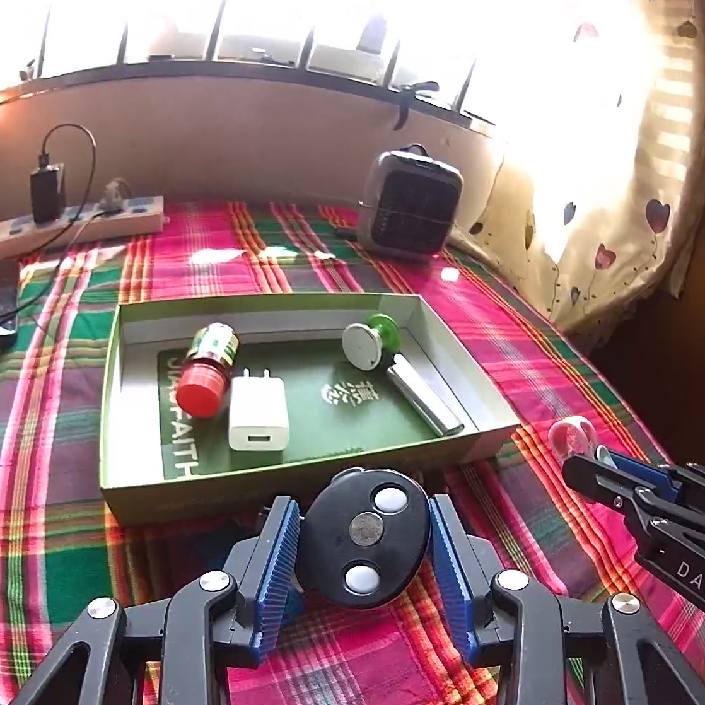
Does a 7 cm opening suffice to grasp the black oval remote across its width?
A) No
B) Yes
B)
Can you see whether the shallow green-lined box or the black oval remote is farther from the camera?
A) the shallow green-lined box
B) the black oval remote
A)
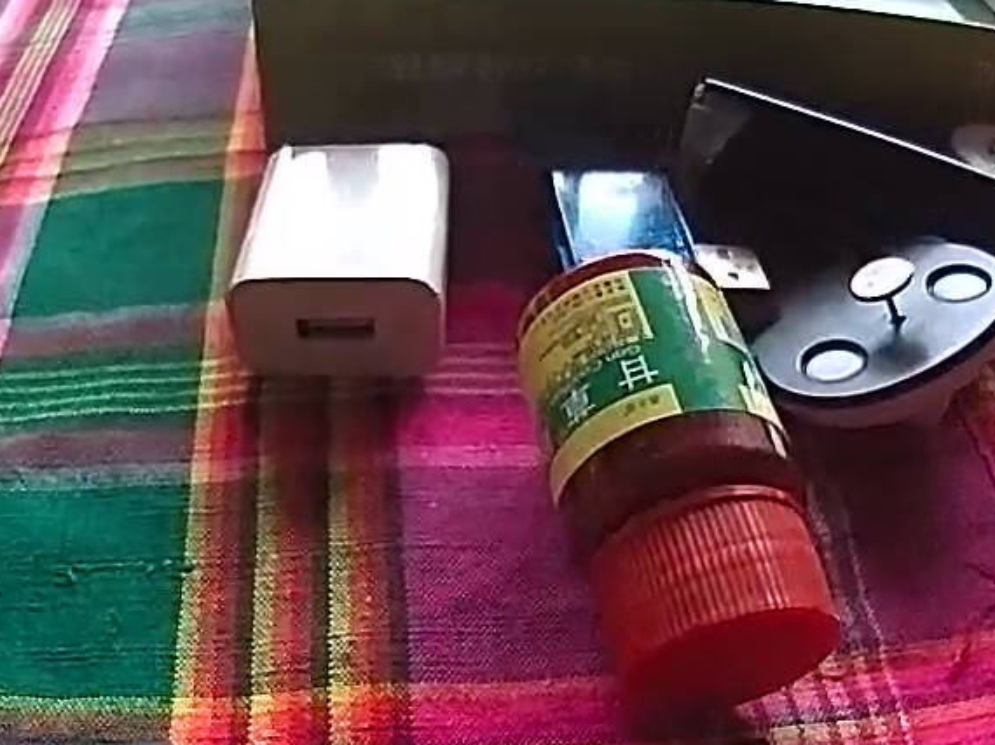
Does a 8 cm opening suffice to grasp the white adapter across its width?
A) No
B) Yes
B)
